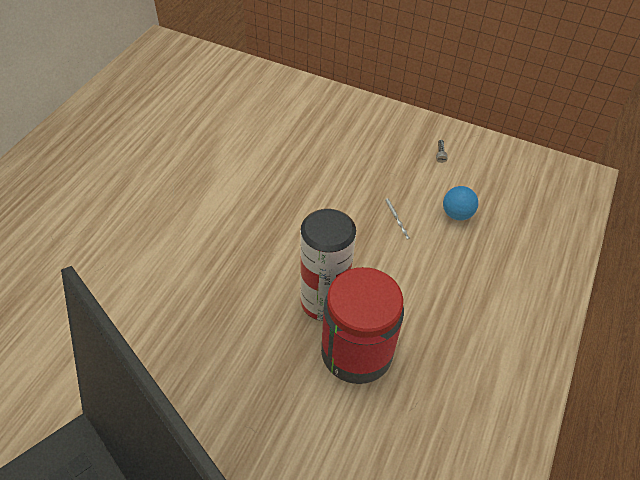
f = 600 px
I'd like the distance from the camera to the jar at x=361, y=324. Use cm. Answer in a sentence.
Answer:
The distance from the camera to the jar at x=361, y=324 comes out to 53.4 centimeters.
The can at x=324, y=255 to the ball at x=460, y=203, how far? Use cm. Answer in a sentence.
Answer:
The distance from the can at x=324, y=255 to the ball at x=460, y=203 is 23.8 centimeters.
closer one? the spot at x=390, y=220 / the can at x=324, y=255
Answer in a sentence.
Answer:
Of the spot at x=390, y=220 and the can at x=324, y=255, the shallower in depth is the can at x=324, y=255.
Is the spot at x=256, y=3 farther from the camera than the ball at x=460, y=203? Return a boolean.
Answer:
True
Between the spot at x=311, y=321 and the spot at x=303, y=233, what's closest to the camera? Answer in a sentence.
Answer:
Depth-wise, of the spot at x=311, y=321 and the spot at x=303, y=233, the nearer is the spot at x=303, y=233.
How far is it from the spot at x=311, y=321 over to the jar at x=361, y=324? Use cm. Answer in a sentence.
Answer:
The spot at x=311, y=321 and the jar at x=361, y=324 sit about 13.5 centimeters from each other.
